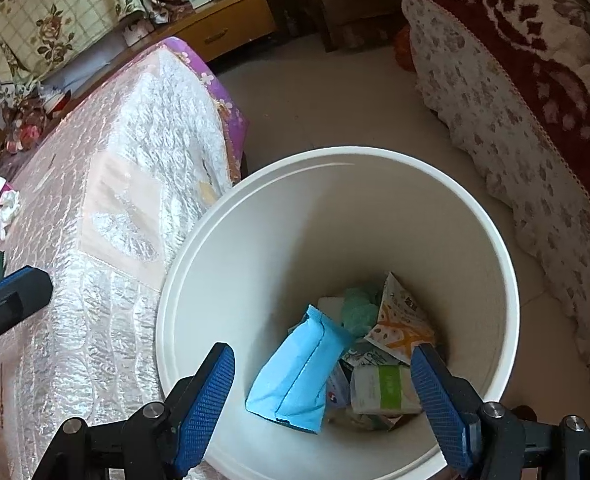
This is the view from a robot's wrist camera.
I need to know which of the blue packet at pixel (296, 380) and the point at (471, 59) is farther from the camera. Answer in a sentence. -> Between the blue packet at pixel (296, 380) and the point at (471, 59), the more distant from the lens is the point at (471, 59).
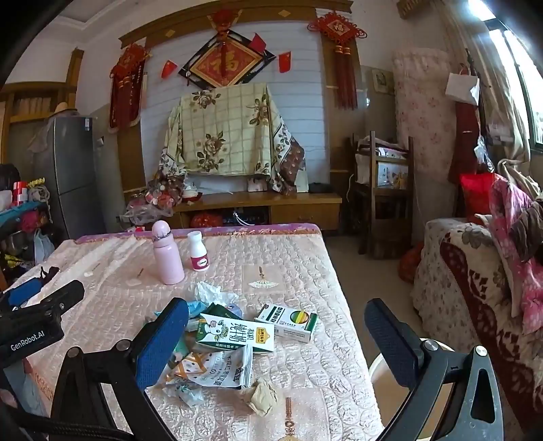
I need to know which of the milk carton at pixel (236, 334) and the point at (134, 197) is farther from the camera. Answer in a sentence. -> Between the milk carton at pixel (236, 334) and the point at (134, 197), the more distant from the lens is the point at (134, 197).
